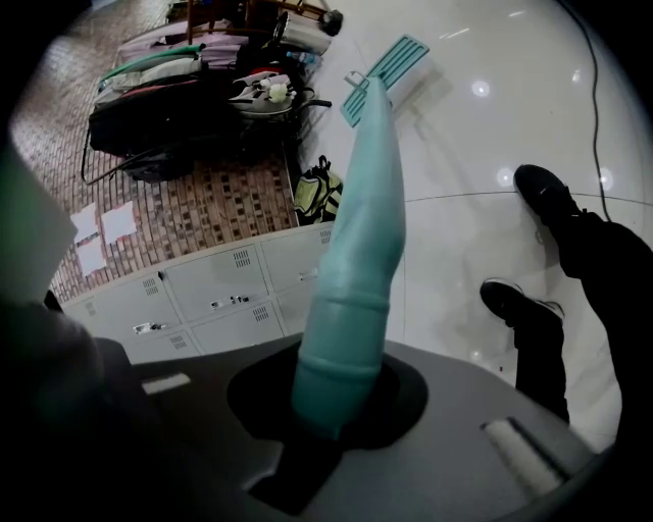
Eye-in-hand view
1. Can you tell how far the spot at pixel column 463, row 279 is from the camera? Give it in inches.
15.4 in.
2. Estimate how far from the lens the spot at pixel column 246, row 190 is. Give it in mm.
921 mm.
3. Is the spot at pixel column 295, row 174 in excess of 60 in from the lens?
Nope.
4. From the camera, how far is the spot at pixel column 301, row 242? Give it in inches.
29.4 in.
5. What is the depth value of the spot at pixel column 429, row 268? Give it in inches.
19.2 in.
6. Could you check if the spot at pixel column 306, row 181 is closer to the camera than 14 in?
Nope.
